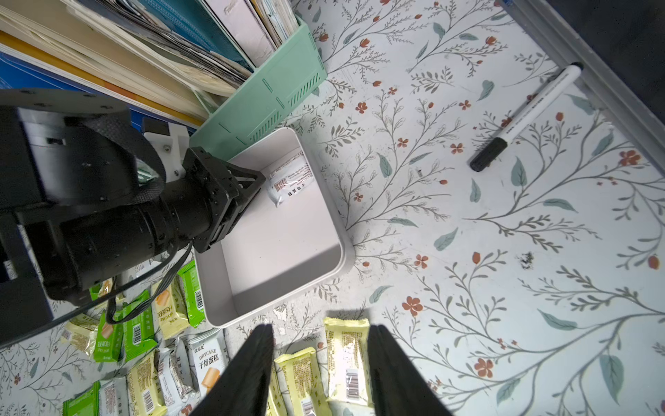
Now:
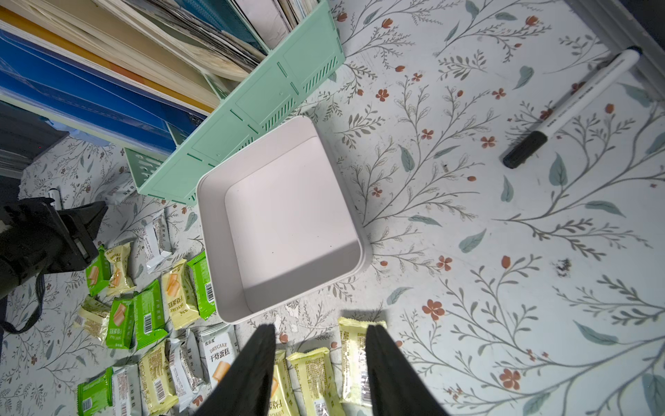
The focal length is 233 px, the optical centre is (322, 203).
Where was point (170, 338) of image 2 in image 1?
[159, 348]
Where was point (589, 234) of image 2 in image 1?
[548, 229]
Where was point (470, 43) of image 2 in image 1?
[438, 60]
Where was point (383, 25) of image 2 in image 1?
[361, 44]
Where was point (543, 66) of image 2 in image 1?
[501, 79]
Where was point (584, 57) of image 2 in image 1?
[536, 72]
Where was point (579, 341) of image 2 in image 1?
[543, 328]
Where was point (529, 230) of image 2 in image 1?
[495, 227]
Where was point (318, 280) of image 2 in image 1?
[303, 281]
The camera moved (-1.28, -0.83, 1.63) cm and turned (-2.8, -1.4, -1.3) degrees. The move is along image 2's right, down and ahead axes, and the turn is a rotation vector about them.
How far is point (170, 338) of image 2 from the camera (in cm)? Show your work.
Match in image 1: (159, 348)
Lens distortion: small, but non-square pixels can throw off triangulation
Estimated depth ≈ 34.5 cm
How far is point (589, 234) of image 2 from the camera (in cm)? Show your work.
Match in image 1: (548, 229)
Lens distortion: small
Corrected for the turn = (548, 229) rotated by (2.8, 1.4, 1.3) degrees = (558, 223)
Disparity in x = 558 − 589 = -31 px
Pixels from centre = 558 − 322 = 236 px
Depth = (focal length × move right − pixels from centre × move ahead) ÷ disparity = (233 × (-1.28) − 236 × 1.63) ÷ (-31) = (-298.24 − 384.68) ÷ (-31) = -682.92 ÷ (-31) = 22.0 cm
